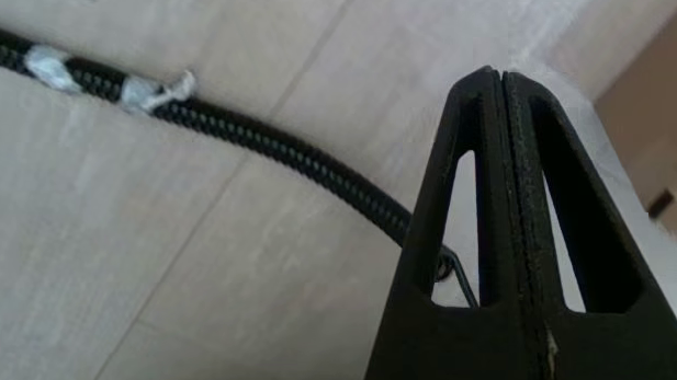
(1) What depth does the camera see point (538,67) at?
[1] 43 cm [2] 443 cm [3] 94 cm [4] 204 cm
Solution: [1]
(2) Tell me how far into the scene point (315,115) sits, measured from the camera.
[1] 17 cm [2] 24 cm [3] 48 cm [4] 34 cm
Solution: [3]
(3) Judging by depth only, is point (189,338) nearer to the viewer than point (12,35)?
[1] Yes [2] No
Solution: [2]
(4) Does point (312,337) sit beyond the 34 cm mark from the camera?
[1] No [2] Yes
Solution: [2]
